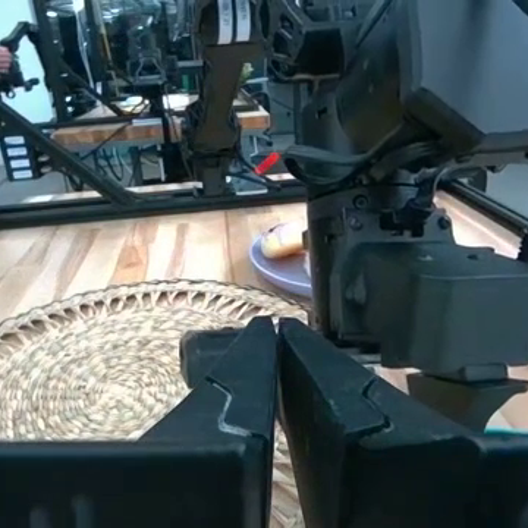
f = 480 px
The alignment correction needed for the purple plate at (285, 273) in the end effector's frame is 3.6 cm to the right and 12.8 cm down.
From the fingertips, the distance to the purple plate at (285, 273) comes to 39.4 cm.
